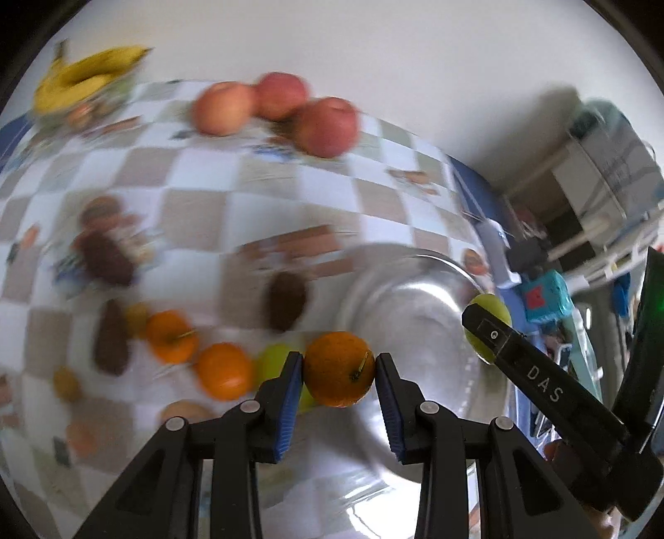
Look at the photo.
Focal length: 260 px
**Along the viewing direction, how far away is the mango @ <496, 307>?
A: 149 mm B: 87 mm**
A

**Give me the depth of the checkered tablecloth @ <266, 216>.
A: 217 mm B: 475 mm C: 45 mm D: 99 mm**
A

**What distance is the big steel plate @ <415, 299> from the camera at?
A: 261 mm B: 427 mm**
A

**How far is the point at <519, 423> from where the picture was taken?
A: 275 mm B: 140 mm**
A

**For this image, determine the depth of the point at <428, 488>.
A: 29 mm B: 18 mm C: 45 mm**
C

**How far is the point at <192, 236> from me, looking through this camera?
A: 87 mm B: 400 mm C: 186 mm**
C

